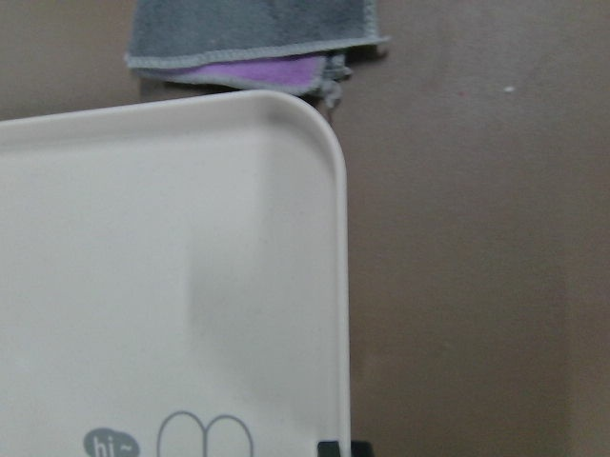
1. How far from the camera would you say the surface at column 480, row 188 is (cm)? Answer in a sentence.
It's about 20.0 cm away.
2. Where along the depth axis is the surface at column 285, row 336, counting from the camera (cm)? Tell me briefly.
Depth: 18.9 cm.
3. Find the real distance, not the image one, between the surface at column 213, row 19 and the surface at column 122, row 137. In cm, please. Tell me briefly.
7.8 cm
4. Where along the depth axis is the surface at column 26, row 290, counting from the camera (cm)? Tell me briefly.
Maybe 22.3 cm.
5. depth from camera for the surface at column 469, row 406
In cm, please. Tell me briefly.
About 19.5 cm from the camera.
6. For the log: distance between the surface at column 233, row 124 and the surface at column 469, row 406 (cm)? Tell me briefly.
Just about 16.5 cm.
